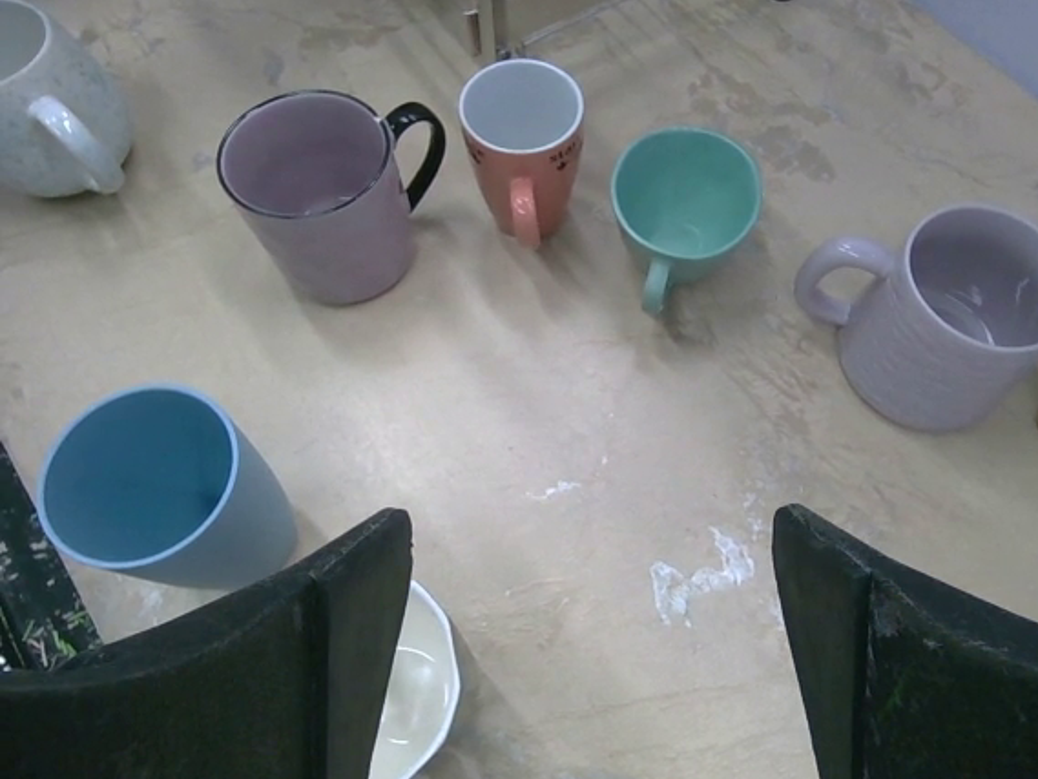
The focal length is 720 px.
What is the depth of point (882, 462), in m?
0.411
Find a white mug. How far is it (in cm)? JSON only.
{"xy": [66, 132], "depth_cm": 38.9}
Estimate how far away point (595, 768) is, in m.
0.344
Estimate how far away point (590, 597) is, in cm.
37.6
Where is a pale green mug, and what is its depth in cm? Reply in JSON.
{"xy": [686, 186], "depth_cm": 44.3}
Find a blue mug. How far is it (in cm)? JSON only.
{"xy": [155, 489], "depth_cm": 33.6}
